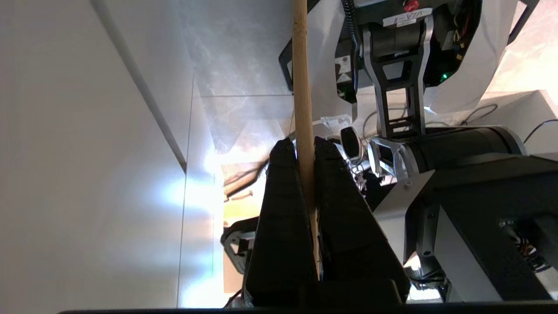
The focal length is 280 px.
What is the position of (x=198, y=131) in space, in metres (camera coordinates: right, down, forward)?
(-0.277, -0.099, 0.979)

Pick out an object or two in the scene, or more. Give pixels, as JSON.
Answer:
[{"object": "chopstick", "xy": [301, 65]}]

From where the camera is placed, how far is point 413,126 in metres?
0.789

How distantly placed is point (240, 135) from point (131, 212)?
101.8 centimetres

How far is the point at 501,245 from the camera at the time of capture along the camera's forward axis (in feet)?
1.021

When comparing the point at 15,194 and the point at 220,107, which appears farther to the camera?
the point at 220,107

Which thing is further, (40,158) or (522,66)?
(522,66)

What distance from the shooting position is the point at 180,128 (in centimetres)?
71.5

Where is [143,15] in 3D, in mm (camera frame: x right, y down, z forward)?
(-236, -255, 495)

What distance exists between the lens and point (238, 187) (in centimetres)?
198.1

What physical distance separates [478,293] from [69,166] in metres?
0.458

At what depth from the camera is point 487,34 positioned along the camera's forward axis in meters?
0.647

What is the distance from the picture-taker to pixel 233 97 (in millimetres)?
1147

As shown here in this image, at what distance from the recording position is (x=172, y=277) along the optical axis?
0.579 metres

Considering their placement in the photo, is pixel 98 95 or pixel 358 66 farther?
pixel 358 66

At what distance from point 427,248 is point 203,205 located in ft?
2.349

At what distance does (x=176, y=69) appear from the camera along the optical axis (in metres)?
0.702

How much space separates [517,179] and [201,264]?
31.58 inches
